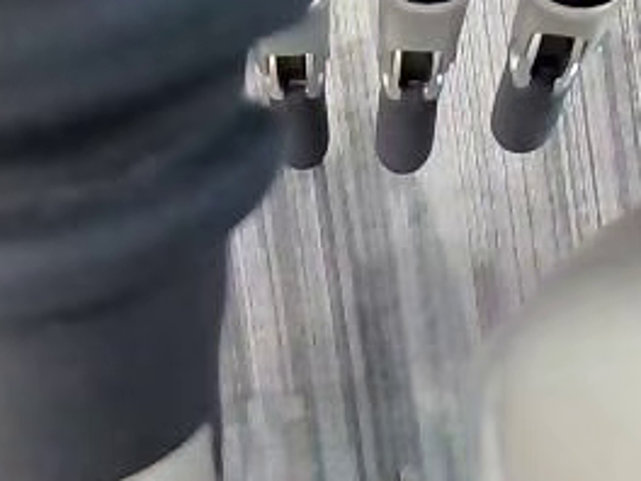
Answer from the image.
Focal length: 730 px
### Hey, which is nearer the camera, the spot at (197, 129) or the spot at (382, 338)?
A) the spot at (382, 338)
B) the spot at (197, 129)
B

### At what distance from the camera does the spot at (421, 219) appear?
A) 0.690 m
B) 0.453 m
A

### dist the spot at (605, 144) to the spot at (382, 338)?
A) 0.158 m
B) 0.276 m
C) 0.090 m
D) 0.052 m
B

### Is the spot at (244, 214) nearer than 0.03 m to the camera or not?
A) No
B) Yes
A

### Looking at this photo, what's the depth of the spot at (605, 144)?
A) 0.849 m
B) 0.417 m
C) 0.595 m
C

### Estimate the distance that separates the spot at (244, 214) and the spot at (608, 307).
A) 0.110 m
B) 0.051 m
A

### I'd like the distance from the camera to the spot at (608, 307).
A) 0.149 m
B) 0.255 m
C) 0.086 m
D) 0.439 m
A

